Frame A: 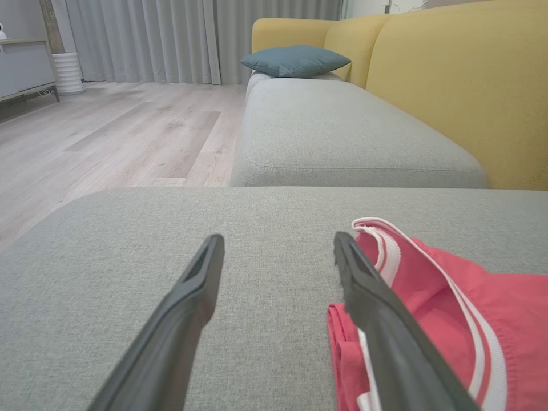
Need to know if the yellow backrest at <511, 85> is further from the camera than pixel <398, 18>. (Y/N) N
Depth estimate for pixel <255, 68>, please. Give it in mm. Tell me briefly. About 1672 millimeters from the camera.
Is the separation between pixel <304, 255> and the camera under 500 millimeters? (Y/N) Y
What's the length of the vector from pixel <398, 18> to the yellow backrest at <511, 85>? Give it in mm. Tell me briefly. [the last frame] ~830 millimeters
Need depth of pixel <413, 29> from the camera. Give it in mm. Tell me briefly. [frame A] I'd estimate 1044 millimeters.
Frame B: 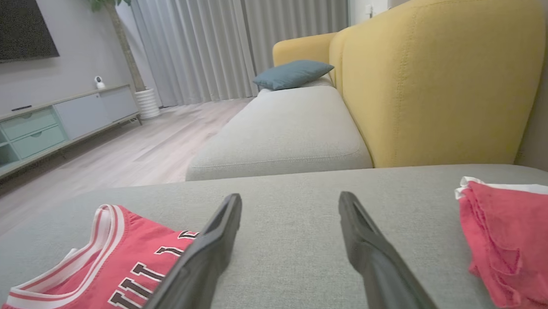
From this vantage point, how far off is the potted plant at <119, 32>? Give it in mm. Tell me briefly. Roughly 3162 millimeters from the viewpoint.
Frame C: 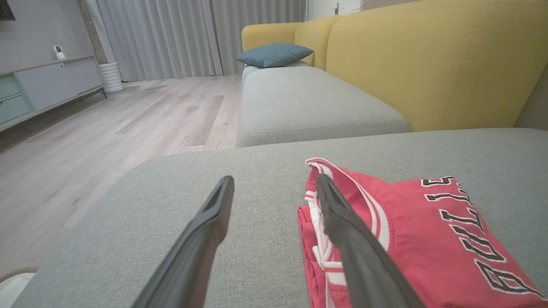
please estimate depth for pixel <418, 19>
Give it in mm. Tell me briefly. 655 millimeters.
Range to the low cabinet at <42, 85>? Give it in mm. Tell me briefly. Maybe 1669 millimeters.
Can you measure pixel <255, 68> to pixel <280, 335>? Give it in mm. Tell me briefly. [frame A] It's about 1733 millimeters.
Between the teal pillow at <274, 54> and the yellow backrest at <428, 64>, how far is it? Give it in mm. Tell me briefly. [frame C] That's roughly 1202 millimeters.
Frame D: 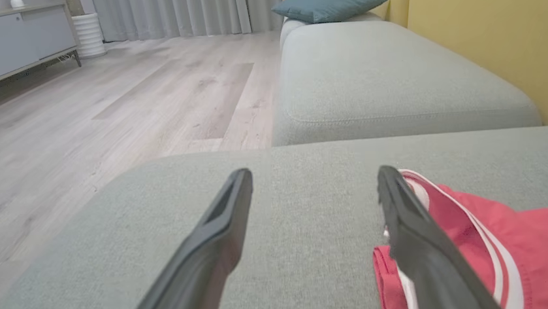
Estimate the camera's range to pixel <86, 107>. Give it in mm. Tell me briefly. Approximately 1876 millimeters.
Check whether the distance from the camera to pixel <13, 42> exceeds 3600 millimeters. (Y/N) N
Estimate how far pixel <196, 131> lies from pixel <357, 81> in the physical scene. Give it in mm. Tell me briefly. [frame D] About 905 millimeters, straight-line.
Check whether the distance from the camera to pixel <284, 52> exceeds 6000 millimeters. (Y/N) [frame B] N
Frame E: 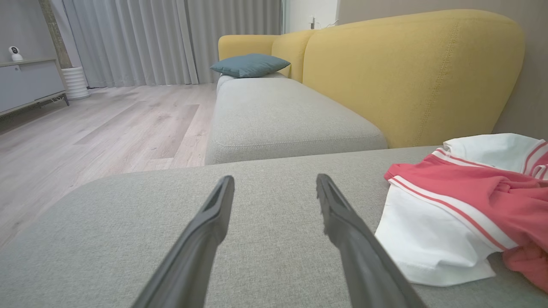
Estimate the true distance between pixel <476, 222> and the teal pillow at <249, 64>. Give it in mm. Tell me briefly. I'd say 1630 millimeters.
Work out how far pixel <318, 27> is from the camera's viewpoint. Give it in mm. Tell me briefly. I'd say 1909 millimeters.
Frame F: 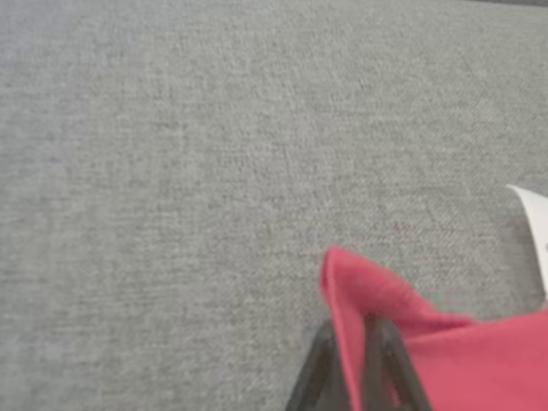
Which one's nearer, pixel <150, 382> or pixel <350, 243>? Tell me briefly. I'd say pixel <150, 382>.
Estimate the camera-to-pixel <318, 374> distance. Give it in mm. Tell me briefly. Pixel <318, 374> sits about 86 millimeters away.
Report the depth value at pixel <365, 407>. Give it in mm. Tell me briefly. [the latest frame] It's 78 millimeters away.
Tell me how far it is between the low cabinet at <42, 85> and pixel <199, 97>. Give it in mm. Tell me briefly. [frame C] Roughly 1320 millimeters.
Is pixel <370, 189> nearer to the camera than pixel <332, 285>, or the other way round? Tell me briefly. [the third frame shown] The nearer one is pixel <332, 285>.
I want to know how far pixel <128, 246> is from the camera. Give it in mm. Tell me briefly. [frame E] Pixel <128, 246> sits about 231 millimeters away.
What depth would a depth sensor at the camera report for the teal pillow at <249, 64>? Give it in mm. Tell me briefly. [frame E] 1555 millimeters.
